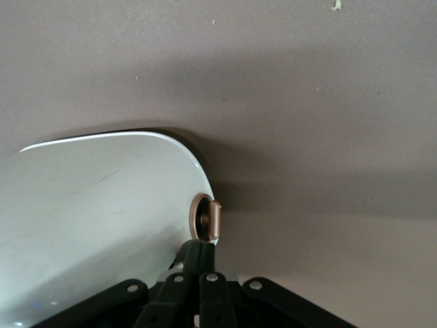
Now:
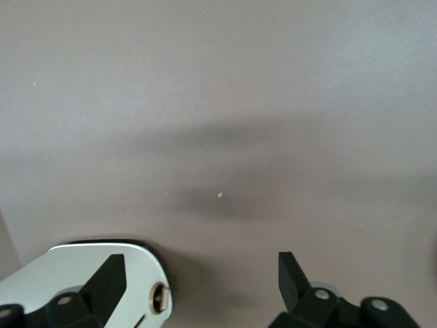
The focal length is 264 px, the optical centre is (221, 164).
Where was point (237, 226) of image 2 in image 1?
[361, 79]
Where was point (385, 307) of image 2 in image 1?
on the gripper
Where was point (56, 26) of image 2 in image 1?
out of view
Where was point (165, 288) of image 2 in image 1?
[213, 202]
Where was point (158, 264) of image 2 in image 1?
[196, 163]
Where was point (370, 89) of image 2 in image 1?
out of view
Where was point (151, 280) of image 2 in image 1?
[188, 188]
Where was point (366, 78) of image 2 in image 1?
out of view
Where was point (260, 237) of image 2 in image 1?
[409, 98]
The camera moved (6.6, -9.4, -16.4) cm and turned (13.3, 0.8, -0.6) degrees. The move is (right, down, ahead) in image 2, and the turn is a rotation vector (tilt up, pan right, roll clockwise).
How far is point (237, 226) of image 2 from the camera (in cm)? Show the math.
In image 1: (361, 79)
Lens distortion: small
With the camera's turn undone = (361, 79) rotated by (-13.3, -0.8, 0.6) degrees = (351, 145)
Shift in x = 351 − 237 = 114 px
Pixels from centre = 351 − 221 = 130 px
Depth = (focal length × move right − pixels from centre × move ahead) ÷ shift = (264 × 6.6 − 130 × (-16.4)) ÷ 114 = (1742.4 − (-2132)) ÷ 114 = 3874.4 ÷ 114 = 34.0 cm
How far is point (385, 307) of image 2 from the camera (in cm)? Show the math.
In image 1: it moves with the camera, so can't triangulate
Estimated depth ≈ 8.8 cm
